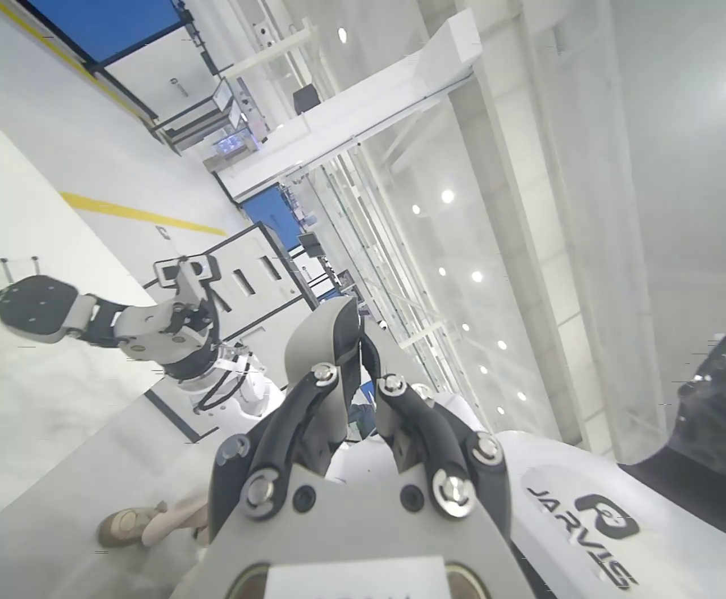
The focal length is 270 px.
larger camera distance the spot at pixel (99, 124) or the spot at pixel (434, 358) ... The spot at pixel (434, 358).
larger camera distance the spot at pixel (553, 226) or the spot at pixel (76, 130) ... The spot at pixel (553, 226).
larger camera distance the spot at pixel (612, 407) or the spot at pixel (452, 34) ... The spot at pixel (612, 407).
